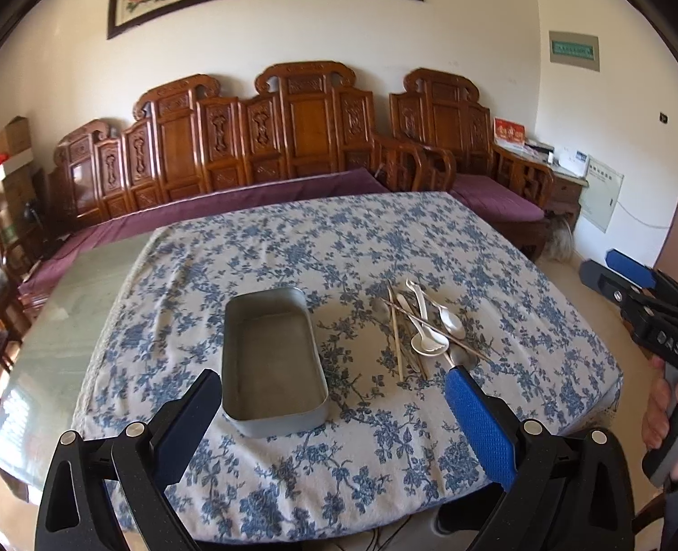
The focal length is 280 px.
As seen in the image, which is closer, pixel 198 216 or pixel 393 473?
pixel 393 473

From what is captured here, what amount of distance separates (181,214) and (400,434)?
1.235 metres

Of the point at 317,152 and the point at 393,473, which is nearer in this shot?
the point at 393,473

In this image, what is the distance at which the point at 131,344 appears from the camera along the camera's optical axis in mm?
385

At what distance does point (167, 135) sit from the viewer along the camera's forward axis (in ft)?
3.733

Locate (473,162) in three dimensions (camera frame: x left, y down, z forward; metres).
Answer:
(-0.849, -0.725, 1.500)

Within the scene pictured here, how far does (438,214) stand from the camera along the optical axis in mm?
767

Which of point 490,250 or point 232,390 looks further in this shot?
point 490,250

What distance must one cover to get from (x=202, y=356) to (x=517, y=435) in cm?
41.8

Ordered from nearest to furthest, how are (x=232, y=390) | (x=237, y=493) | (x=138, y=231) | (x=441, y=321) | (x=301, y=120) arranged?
(x=237, y=493) < (x=232, y=390) < (x=441, y=321) < (x=138, y=231) < (x=301, y=120)

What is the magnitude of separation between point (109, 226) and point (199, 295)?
119.4cm

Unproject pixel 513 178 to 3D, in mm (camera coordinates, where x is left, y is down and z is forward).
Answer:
(-1022, -583, 1328)

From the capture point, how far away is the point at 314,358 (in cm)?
38.0

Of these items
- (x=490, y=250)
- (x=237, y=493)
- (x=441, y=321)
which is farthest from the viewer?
(x=490, y=250)

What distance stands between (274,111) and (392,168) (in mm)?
675

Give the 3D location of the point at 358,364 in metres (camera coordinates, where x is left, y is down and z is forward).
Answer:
(-0.027, 0.125, 0.373)

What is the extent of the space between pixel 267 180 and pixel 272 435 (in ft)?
4.336

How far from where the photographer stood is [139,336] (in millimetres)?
402

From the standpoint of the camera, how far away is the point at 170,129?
1131mm

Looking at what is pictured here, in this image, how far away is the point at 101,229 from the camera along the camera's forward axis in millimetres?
1095

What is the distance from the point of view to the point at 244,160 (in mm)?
1291

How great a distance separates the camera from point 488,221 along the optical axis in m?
1.050

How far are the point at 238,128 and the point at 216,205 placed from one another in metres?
0.458
